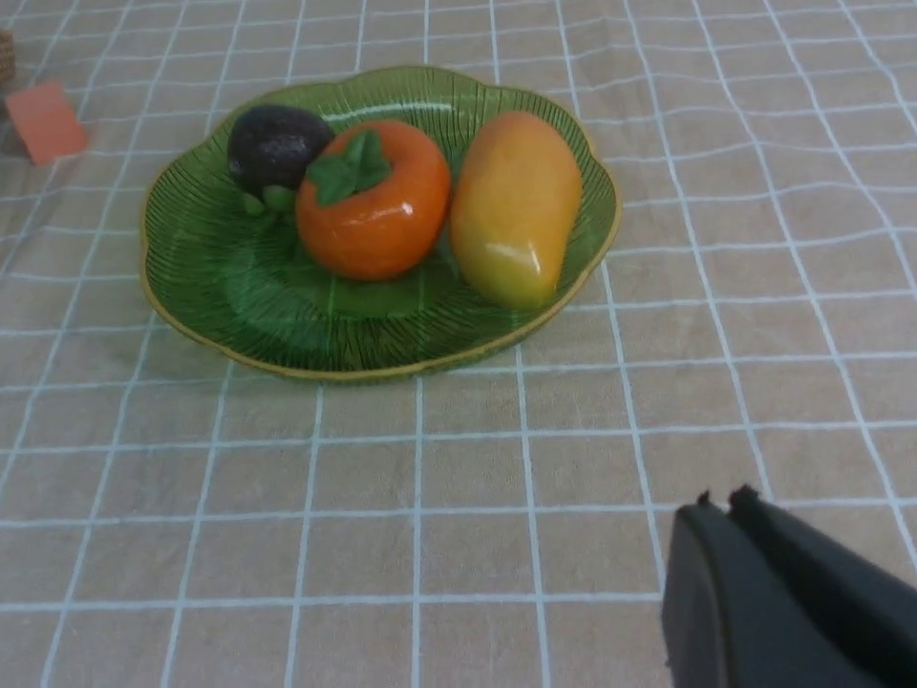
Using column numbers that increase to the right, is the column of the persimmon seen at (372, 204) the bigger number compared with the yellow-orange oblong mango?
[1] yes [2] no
[2] no

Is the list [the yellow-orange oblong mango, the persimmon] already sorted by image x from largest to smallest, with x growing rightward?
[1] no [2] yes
[2] yes

